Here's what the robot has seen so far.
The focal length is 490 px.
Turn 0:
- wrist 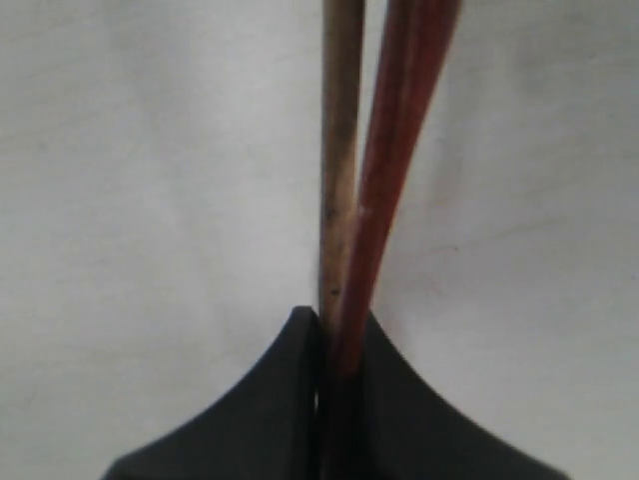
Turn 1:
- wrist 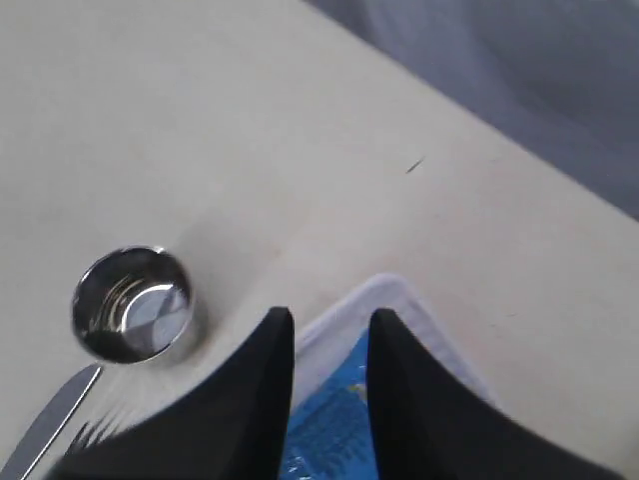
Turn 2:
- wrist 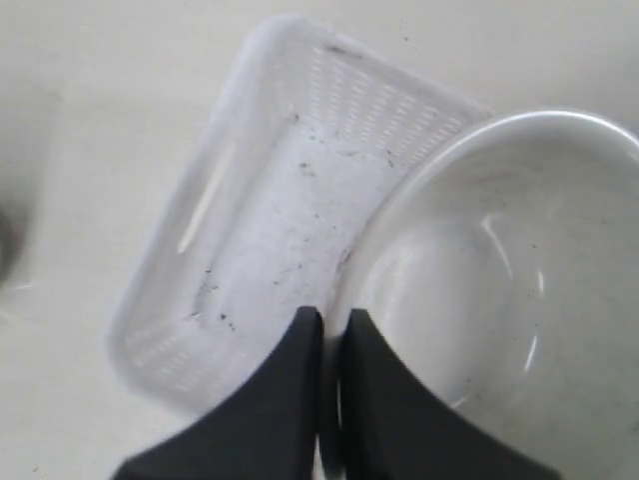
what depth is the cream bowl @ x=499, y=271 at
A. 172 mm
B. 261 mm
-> A
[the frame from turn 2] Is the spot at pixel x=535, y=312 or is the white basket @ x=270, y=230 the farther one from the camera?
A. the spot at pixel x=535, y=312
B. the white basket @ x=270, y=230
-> B
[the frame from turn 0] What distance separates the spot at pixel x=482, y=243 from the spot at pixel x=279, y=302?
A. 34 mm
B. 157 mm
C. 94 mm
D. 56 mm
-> D
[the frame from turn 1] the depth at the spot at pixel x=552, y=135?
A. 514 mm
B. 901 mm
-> A
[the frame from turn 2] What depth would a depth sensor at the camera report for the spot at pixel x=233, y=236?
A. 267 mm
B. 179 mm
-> A
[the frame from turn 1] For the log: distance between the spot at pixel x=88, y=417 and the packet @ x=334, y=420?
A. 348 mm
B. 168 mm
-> B
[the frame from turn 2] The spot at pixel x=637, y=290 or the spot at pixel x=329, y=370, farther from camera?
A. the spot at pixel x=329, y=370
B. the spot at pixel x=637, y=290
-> B
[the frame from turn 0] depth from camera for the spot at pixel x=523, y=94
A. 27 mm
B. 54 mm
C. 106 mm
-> C
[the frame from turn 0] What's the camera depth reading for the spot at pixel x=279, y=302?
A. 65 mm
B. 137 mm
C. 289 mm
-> B
